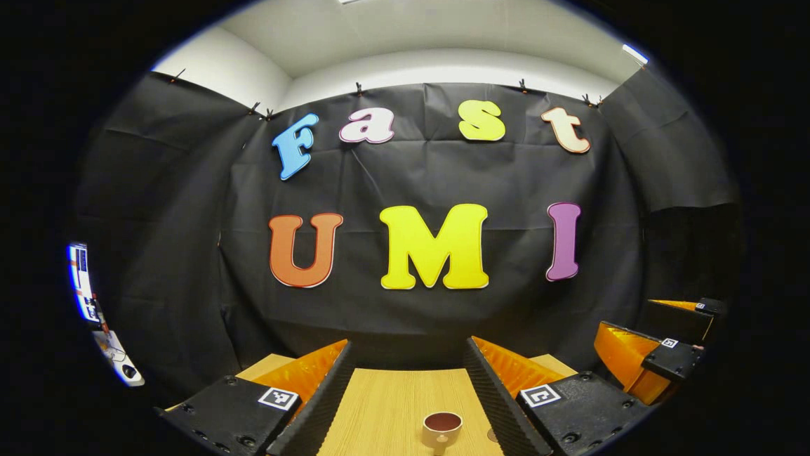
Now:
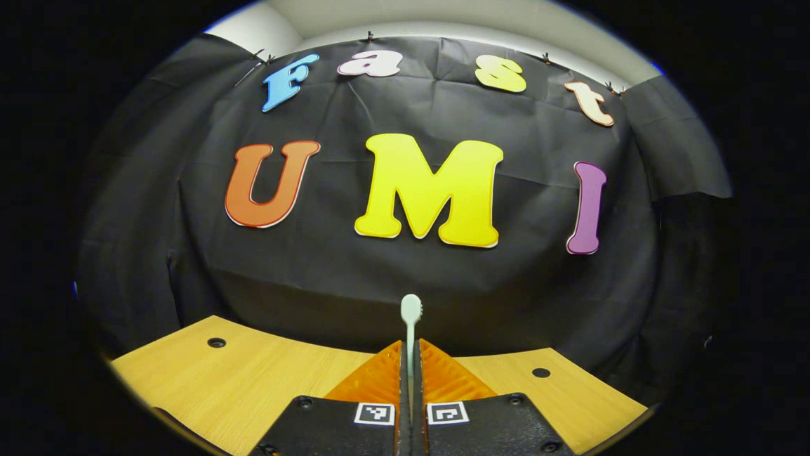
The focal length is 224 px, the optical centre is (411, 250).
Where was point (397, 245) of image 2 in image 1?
[414, 293]
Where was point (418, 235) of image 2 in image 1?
[428, 285]
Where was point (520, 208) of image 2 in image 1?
[504, 253]
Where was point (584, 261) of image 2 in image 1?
[567, 281]
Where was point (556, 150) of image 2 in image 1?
[534, 194]
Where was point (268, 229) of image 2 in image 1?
[313, 288]
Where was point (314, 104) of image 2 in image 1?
[328, 174]
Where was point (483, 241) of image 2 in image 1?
[477, 283]
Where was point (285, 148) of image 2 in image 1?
[313, 220]
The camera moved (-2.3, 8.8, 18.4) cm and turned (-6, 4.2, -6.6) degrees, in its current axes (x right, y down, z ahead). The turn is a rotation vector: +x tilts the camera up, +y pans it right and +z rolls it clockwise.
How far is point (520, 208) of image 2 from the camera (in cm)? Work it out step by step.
In image 1: (504, 253)
Lens distortion: too large to triangulate
Depth ≈ 51.6 cm
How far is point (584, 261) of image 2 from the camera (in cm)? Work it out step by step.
In image 1: (567, 281)
Lens distortion: too large to triangulate
Depth ≈ 51.3 cm
